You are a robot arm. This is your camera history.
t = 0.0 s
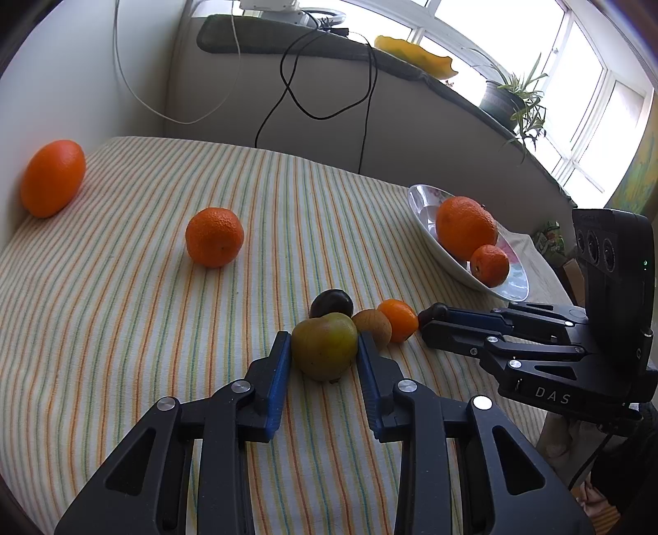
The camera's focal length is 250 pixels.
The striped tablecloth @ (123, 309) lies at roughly 10.7 cm from the camera.
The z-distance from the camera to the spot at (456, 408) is 6.8 cm.
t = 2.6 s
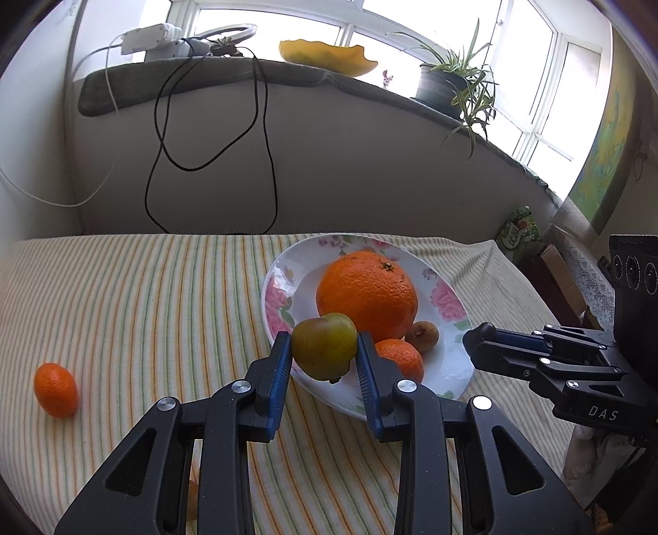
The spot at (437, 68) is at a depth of 35.1 cm.
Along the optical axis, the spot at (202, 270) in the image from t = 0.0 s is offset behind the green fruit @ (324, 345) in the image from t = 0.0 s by 3.8 cm.
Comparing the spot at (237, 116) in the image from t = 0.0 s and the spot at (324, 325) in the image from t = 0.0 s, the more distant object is the spot at (237, 116) in the image from t = 0.0 s.
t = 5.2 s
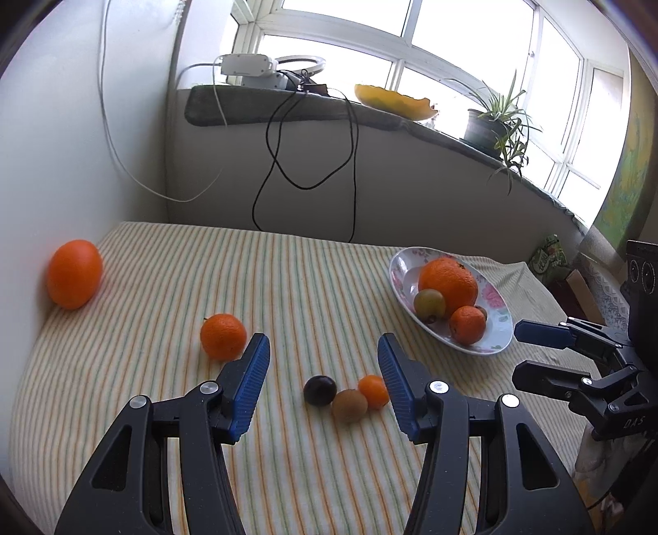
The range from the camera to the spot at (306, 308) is 24.7 cm.
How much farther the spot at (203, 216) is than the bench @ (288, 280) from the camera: 22.9 cm.
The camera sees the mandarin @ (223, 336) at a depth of 17.2 cm.
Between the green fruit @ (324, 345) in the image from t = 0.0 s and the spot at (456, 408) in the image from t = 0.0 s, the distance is 6.1 cm.
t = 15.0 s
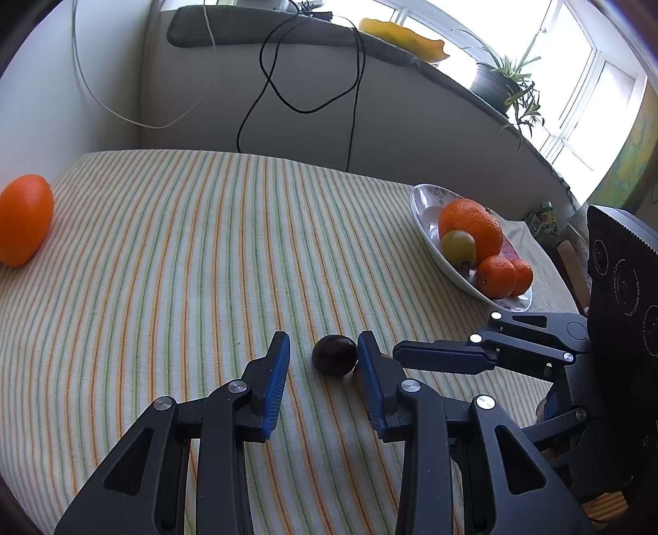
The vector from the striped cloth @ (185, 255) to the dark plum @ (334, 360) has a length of 11.5 cm.
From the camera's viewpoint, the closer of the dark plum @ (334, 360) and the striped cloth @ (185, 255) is the dark plum.
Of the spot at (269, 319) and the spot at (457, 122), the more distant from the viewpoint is the spot at (457, 122).
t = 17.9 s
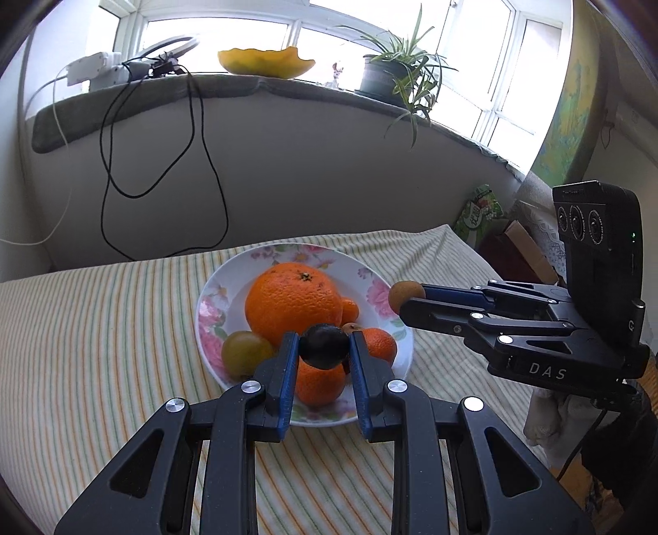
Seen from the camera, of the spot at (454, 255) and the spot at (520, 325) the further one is the spot at (454, 255).
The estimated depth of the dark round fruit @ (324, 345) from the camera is 11.1 cm.
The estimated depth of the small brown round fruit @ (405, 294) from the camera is 15.9 cm.
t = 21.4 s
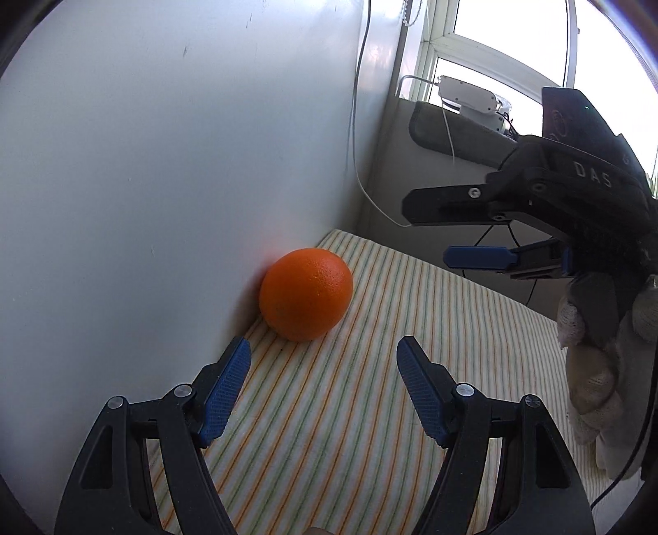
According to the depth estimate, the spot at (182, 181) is 9.2 cm from the camera.
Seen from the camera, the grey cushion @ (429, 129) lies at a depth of 34.6 cm.
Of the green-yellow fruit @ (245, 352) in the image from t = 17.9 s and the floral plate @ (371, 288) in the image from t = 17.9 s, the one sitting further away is the floral plate.
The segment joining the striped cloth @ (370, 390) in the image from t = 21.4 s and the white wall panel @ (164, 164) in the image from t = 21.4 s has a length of 17.6 cm.
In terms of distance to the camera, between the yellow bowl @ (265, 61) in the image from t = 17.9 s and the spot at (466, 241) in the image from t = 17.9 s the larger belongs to the spot at (466, 241) in the image from t = 17.9 s.
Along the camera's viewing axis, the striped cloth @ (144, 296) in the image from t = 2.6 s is 16.8 cm out.
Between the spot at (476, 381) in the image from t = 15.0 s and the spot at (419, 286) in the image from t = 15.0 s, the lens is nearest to the spot at (476, 381) in the image from t = 15.0 s.
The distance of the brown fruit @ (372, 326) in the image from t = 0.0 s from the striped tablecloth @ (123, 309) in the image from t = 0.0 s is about 14.0 cm.
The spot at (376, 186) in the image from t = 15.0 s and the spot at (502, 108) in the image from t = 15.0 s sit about 50.2 cm from each other.
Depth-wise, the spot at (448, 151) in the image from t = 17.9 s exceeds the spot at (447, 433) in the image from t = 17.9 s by 50.8 cm.
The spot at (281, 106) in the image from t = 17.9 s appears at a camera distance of 35.3 cm.
